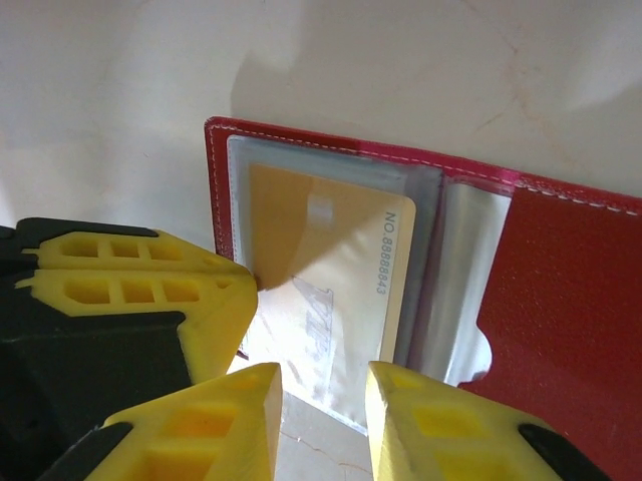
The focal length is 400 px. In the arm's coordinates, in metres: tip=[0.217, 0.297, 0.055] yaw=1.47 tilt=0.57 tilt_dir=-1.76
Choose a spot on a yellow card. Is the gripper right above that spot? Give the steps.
Yellow card: pixel (331, 239)
Where the gripper would land: (378, 318)
Error right in the image ≈ -0.016 m
Error up in the image ≈ 0.022 m
Image right, in the arm's axes = (cos(yaw), sin(yaw)) = (cos(1.47), sin(1.47)) = (0.101, 0.995)
Image up, in the arm's axes = (-sin(yaw), cos(yaw)) = (-0.995, 0.101)
Move = error right · image right + error up · image up = -0.016 · (0.101, 0.995) + 0.022 · (-0.995, 0.101) = (-0.024, -0.014) m
Target = tip + move = (0.217, 0.297) + (-0.024, -0.014) = (0.193, 0.283) m
Length of the move = √((-0.024)² + (-0.014)²) = 0.028 m
Lined up (within 0.02 m)? 0.028 ≥ 0.02, so no
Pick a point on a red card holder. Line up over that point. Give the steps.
Red card holder: pixel (560, 323)
Where the gripper would land: (378, 318)
Error right in the image ≈ 0.044 m
Error up in the image ≈ 0.013 m
Image right, in the arm's axes = (cos(yaw), sin(yaw)) = (cos(1.47), sin(1.47)) = (0.101, 0.995)
Image up, in the arm's axes = (-sin(yaw), cos(yaw)) = (-0.995, 0.101)
Move = error right · image right + error up · image up = 0.044 · (0.101, 0.995) + 0.013 · (-0.995, 0.101) = (-0.008, 0.045) m
Target = tip + move = (0.217, 0.297) + (-0.008, 0.045) = (0.209, 0.342) m
Length of the move = √((-0.008)² + 0.045²) = 0.046 m
Lined up before moving (within 0.02 m)? 0.046 ≥ 0.02, so no
